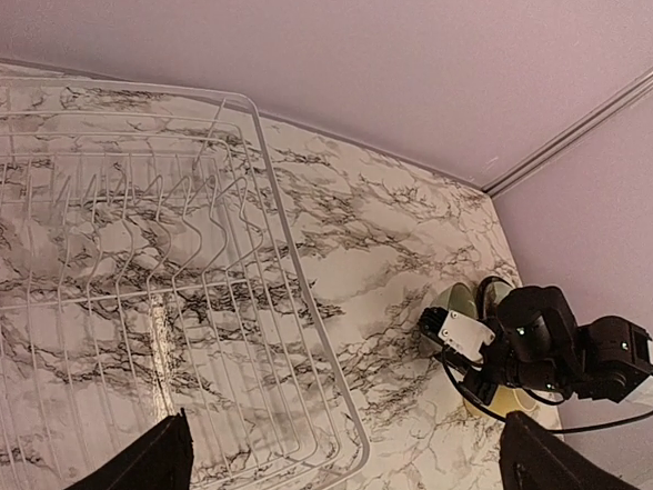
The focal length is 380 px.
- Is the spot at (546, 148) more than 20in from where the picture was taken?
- Yes
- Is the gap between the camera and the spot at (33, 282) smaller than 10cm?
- No
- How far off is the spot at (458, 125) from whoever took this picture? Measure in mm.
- 708mm
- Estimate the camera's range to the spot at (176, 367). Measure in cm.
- 34.2cm
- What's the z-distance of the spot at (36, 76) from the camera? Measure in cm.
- 37.1cm
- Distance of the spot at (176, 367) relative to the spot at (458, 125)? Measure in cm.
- 66.6cm
